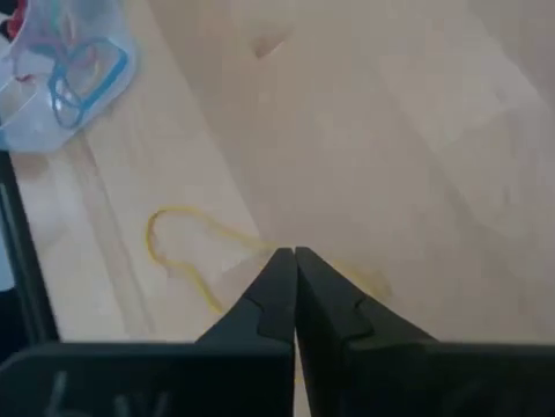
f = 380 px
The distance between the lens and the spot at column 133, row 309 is 24.2 centimetres.
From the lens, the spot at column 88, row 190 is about 26.9 centimetres away.
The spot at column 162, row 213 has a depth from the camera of 23.7 centimetres.
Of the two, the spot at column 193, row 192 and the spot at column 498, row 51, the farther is the spot at column 193, row 192.
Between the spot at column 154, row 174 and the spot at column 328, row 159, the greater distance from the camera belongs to the spot at column 154, row 174.
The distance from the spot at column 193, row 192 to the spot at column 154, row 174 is 3.5 centimetres.
